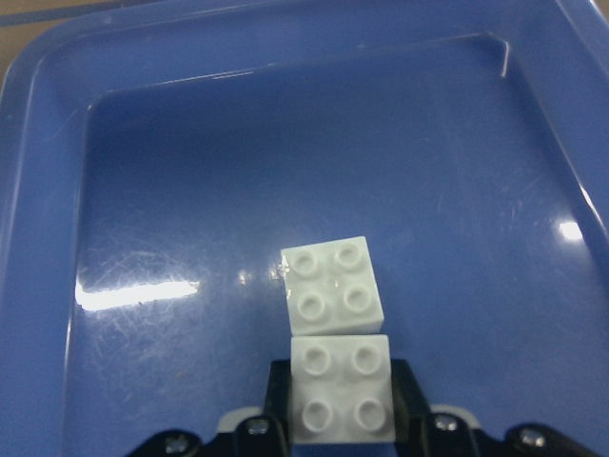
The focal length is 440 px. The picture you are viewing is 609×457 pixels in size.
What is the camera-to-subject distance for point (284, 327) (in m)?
0.170

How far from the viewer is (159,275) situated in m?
0.183

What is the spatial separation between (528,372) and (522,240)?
0.171ft

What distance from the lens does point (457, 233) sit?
0.182 m

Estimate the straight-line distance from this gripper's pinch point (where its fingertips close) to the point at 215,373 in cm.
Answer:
4.6

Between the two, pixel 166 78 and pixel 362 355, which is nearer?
pixel 362 355

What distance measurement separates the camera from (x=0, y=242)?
16.2cm

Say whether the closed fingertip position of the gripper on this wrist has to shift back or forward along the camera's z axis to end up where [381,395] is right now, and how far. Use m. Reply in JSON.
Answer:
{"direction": "back", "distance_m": 0.024}

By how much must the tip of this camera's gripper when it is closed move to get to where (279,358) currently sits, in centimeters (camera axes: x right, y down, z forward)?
(-2.2, -1.0, 0.5)

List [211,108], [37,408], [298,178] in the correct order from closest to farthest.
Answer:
[37,408] → [298,178] → [211,108]

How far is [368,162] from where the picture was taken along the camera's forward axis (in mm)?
201

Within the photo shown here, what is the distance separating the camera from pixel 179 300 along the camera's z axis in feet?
0.582

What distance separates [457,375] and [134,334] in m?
0.123

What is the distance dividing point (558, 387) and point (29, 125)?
234 mm

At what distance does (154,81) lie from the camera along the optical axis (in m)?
0.227

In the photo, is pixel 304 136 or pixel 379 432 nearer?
pixel 379 432

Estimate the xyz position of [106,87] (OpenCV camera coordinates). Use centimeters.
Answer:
(-10.4, -7.1, 22.4)

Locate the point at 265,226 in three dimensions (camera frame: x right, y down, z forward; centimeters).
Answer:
(-1.9, 0.0, 19.0)

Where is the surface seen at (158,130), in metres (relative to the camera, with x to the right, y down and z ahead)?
(-0.075, -0.046, 0.216)

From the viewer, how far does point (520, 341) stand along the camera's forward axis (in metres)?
0.162

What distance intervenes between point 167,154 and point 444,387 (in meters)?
0.157

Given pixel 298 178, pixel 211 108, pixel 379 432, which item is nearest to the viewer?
pixel 379 432

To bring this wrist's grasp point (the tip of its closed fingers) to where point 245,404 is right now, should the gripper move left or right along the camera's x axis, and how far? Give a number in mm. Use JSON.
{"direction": "left", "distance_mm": 34}

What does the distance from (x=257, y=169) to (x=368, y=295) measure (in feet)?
0.276

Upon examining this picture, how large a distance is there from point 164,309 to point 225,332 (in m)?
0.028

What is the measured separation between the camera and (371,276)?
6.14 inches
